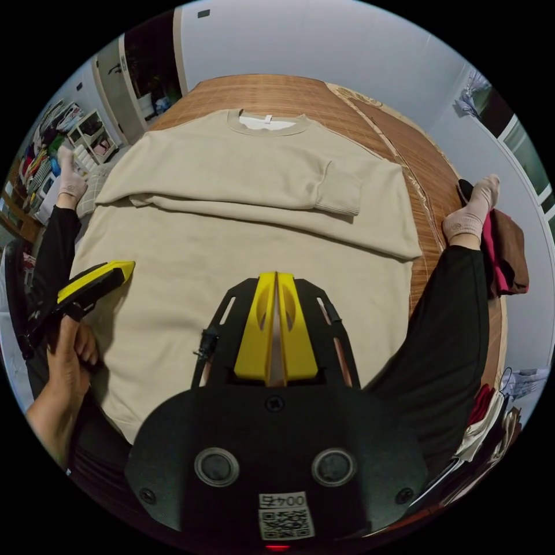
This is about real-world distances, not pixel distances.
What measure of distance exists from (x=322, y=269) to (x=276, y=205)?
0.362 ft

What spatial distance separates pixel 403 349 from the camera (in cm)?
19.9

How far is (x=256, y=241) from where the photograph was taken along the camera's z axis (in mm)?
210

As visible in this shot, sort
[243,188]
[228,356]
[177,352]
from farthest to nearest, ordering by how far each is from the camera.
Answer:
[243,188]
[177,352]
[228,356]

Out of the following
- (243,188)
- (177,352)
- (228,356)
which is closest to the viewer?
(228,356)

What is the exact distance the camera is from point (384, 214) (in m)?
0.23

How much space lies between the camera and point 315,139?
0.28 metres

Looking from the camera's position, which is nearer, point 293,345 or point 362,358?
point 293,345

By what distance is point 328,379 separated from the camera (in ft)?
0.18

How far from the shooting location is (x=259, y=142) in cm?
25.7

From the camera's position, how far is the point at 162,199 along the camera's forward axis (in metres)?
0.20

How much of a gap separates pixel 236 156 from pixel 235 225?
15.1cm

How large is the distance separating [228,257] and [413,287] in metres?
0.31

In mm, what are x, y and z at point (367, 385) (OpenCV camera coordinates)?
(131, 153, 186)

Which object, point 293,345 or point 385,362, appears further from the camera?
point 385,362

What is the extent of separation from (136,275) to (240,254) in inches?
6.36

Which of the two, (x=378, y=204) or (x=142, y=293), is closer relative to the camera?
(x=142, y=293)

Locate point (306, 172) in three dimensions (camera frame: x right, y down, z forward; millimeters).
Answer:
(48, -185, 237)

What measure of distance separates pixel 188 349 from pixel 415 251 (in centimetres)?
36.4

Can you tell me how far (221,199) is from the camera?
0.21 metres

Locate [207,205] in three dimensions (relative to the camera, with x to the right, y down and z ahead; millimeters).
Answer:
(-101, -108, 204)

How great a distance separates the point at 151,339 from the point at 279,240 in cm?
22.2

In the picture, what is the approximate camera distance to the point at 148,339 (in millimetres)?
168
